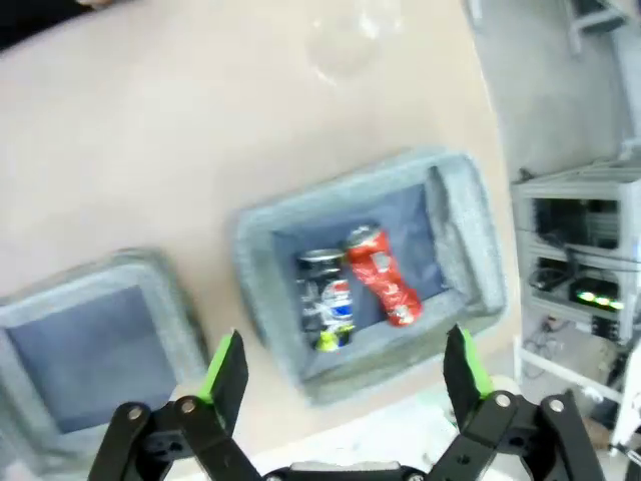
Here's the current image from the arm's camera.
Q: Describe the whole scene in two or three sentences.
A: A black gripper with bright green tips is held above a pale table with two grey bins on it. The bin on the right holds a red can and a dark can, while the visible part of the left bin looks empty. Some equipment on a white frame stands in the background on the right.
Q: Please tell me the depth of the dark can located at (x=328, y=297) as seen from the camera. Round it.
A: 0.40 m
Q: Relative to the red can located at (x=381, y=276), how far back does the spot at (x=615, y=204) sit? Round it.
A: 0.94 m
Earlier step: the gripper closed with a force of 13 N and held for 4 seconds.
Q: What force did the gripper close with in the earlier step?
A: The gripper closed with a force of 13 N.
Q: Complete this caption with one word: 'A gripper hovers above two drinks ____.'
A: Cans
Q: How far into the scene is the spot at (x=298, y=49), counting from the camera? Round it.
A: 0.39 m
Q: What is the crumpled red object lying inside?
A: A grey bin
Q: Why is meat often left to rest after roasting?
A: Resting helps the meat keep more of its juices when it is carved.
